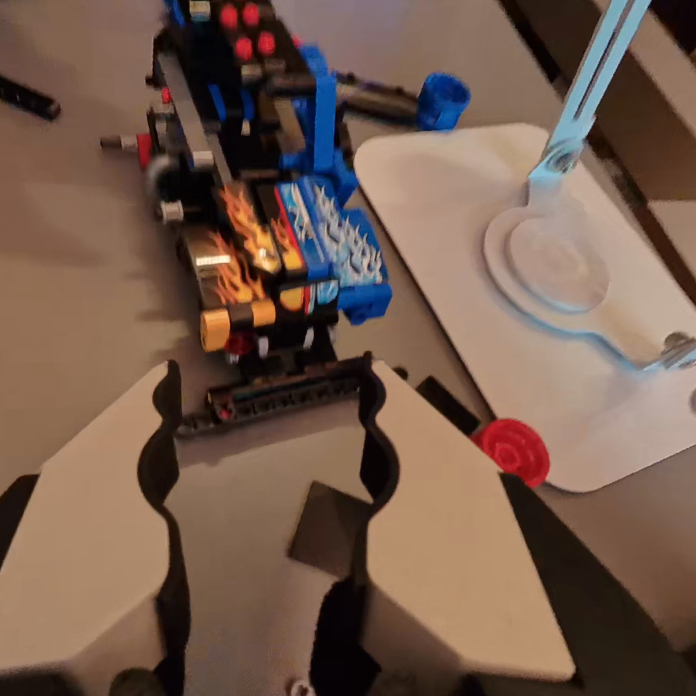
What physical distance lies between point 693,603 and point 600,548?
4.6 centimetres

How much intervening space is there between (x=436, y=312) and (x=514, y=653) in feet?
0.700

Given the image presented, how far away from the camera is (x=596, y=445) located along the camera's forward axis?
0.257 meters

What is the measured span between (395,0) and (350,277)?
33.3cm

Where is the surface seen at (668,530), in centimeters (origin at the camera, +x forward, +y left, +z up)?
(24.9, -14.5, -8.7)

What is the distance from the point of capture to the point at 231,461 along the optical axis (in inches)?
7.58

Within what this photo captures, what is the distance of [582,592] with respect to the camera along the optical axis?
0.238ft

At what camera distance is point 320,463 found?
0.675 ft

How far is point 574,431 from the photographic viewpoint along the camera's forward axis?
0.257 metres

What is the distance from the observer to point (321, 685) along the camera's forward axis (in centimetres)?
16.1

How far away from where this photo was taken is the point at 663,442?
0.894 ft

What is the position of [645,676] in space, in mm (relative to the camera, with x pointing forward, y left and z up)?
(62, -35, -40)

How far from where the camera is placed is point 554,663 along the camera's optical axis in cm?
6.2

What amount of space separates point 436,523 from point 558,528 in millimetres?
20

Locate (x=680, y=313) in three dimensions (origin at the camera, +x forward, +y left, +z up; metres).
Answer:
(0.330, -0.187, 0.015)

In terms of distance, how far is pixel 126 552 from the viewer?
6.8 cm
